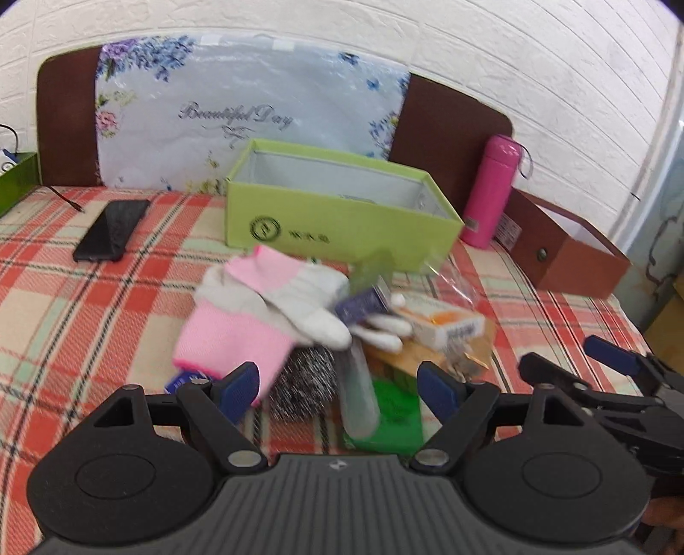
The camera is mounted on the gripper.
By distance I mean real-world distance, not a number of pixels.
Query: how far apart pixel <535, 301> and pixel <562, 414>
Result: Close to 0.439 metres.
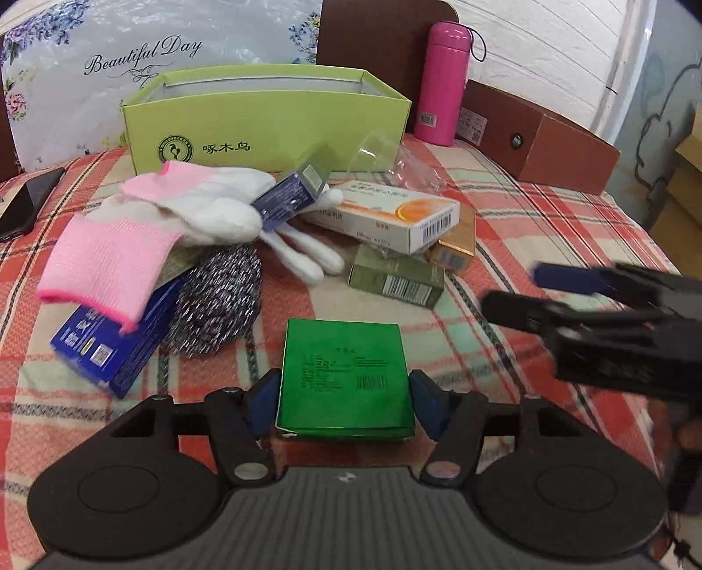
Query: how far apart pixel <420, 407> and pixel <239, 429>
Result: Close to 0.074 metres.
